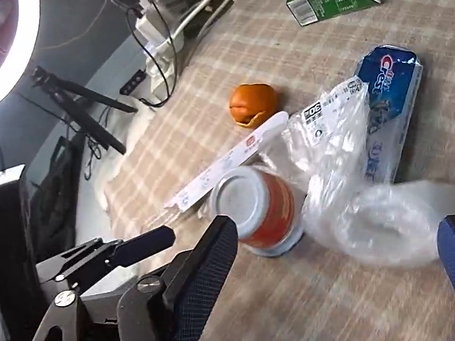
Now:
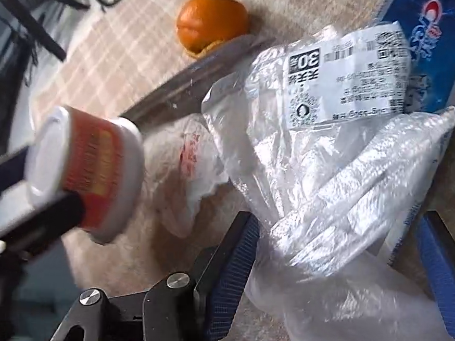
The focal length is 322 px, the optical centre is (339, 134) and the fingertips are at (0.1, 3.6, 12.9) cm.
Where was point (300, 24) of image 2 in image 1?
[311, 92]
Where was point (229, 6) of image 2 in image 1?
[263, 88]
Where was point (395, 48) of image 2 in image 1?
[358, 87]
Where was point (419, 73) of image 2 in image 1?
[383, 99]
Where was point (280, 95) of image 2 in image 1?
[303, 131]
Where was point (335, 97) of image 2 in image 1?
[334, 120]
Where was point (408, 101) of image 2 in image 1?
[378, 115]
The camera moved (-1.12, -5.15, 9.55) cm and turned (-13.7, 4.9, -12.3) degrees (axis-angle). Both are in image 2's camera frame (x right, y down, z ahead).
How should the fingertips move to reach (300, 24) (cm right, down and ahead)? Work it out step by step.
Same point in image 1: (311, 92)
Lens distortion: too large to triangulate
Depth ~ 19.8 cm
Right of the camera ~ -2.5 cm
Down from the camera ~ -7.1 cm
From the fingertips = (right, down, depth) - fingertips = (-2.5, -7.1, 19.8) - (0.1, 3.6, 12.9) = (-2.6, -10.7, 6.9) cm
If I closed now, would that point be between the fingertips? no
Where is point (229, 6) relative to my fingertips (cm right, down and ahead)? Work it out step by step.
Same point in image 1: (263, 88)
Lens distortion: too large to triangulate
Depth ~ 18.2 cm
Right of the camera ~ -6.9 cm
Down from the camera ~ -8.0 cm
From the fingertips = (right, down, depth) - fingertips = (-6.9, -8.0, 18.2) - (0.1, 3.6, 12.9) = (-7.0, -11.6, 5.3) cm
If I closed now, would that point be between the fingertips? no
